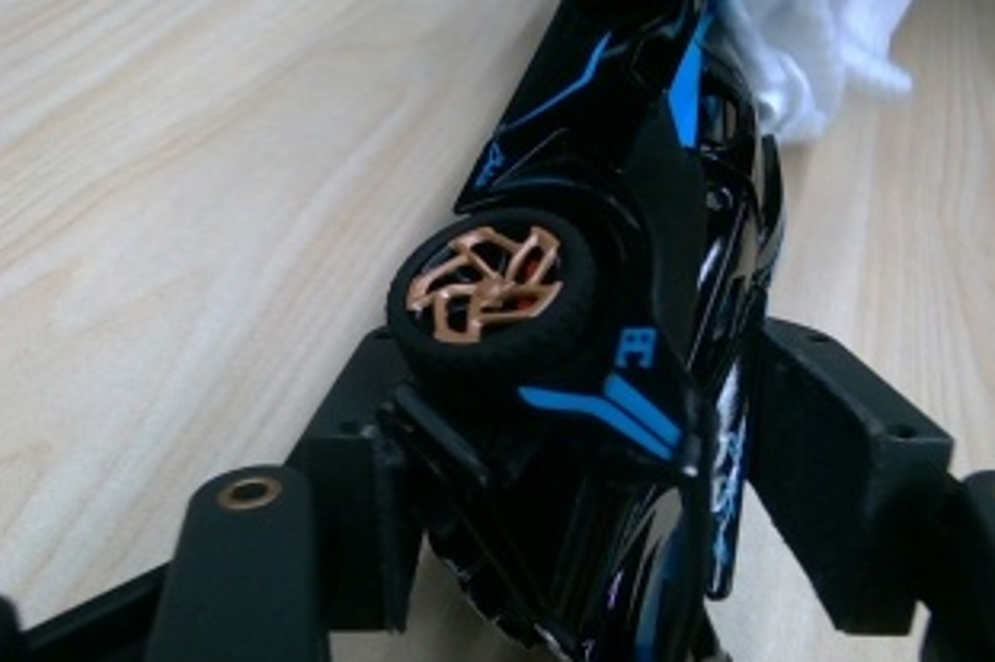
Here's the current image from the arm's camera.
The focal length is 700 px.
Query: I need to know whether the black tyre is too wide for fingers that open to 1.1 cm. Is it?
Options: Yes | No
Result: Yes
Query: what's the camera-frame offset from the black tyre at (494, 283) to the black toy car at (574, 305) (left/right, up/down, forward/back)?
Result: Right 0.9 cm / down 0.3 cm / back 0.4 cm
